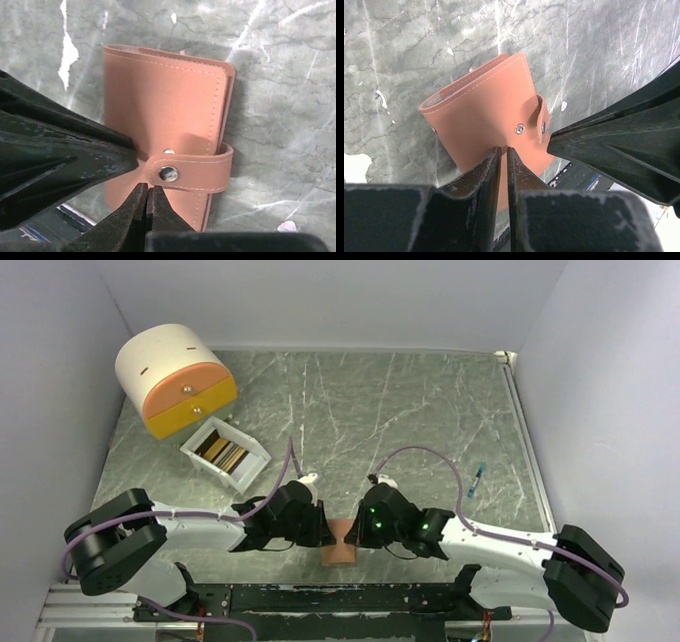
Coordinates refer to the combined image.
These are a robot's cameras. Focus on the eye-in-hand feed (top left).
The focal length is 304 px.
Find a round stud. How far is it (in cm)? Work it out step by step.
Position in the image: (170, 173)
Opposite edges: (158, 174), (178, 174)
Size in the image = 178 - 158 = 20 px
Real size ~ 1.0 cm
Distance = focal length * real size / size in the image = 304 * 1.0 / 20 = 15.2 cm
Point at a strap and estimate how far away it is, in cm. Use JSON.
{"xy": [206, 173], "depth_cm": 14.9}
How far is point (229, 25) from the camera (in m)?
0.143
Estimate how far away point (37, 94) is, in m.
0.148
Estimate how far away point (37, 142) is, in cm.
13.3
